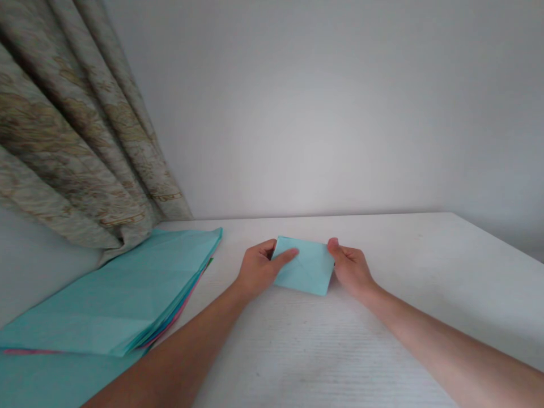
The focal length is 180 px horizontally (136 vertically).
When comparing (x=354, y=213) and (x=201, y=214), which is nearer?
(x=354, y=213)

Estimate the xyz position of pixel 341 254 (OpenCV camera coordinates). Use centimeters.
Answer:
(11.2, 10.7, 27.6)

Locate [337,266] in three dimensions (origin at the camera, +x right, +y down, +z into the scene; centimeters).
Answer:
(10.4, 13.0, 27.5)

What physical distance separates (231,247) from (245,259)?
15.7cm

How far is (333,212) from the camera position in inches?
20.95

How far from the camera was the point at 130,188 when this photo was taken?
37.8cm

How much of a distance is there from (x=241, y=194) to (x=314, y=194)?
0.258 meters

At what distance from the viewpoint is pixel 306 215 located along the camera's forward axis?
538mm

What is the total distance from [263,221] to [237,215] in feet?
0.301

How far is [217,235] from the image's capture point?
18.39 inches

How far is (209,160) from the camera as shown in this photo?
715 mm

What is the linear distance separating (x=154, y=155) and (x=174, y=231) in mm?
260

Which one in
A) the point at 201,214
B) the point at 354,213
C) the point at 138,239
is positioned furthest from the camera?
the point at 201,214

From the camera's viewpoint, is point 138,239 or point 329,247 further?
point 138,239

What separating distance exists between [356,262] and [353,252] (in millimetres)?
24

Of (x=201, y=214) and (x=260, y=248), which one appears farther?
(x=201, y=214)

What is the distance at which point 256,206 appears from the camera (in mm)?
592

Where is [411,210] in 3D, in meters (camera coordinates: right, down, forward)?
(0.432, 0.027, 0.502)

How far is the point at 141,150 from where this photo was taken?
15.41 inches

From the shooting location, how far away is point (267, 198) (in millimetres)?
592

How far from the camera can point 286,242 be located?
0.307 meters

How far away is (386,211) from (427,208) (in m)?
0.126

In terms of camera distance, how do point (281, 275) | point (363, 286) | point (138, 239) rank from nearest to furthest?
point (363, 286) < point (281, 275) < point (138, 239)
